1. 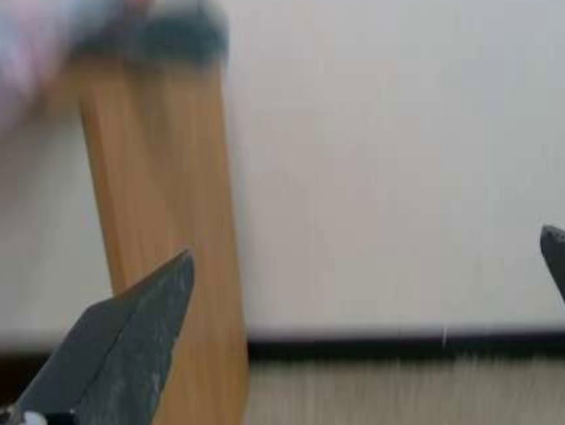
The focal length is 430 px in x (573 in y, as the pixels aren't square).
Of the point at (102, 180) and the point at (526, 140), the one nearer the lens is the point at (102, 180).
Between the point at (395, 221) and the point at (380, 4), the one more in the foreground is the point at (380, 4).
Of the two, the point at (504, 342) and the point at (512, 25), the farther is the point at (504, 342).
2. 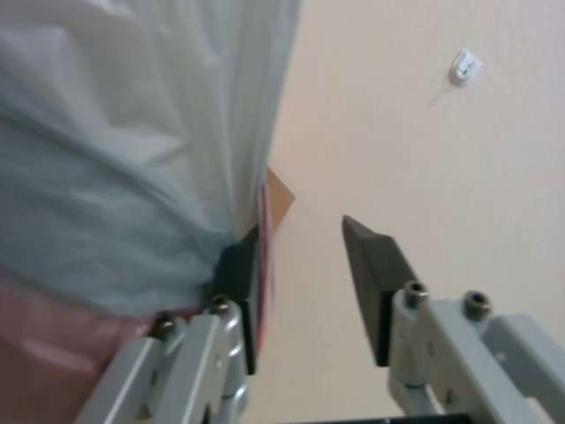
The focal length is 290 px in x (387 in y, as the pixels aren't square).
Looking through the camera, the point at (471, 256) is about 23.4 inches away.
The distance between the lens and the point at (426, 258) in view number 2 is 23.9 inches.
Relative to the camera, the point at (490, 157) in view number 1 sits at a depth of 25.8 inches.
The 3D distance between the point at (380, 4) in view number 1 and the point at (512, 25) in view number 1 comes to 7.8 inches.
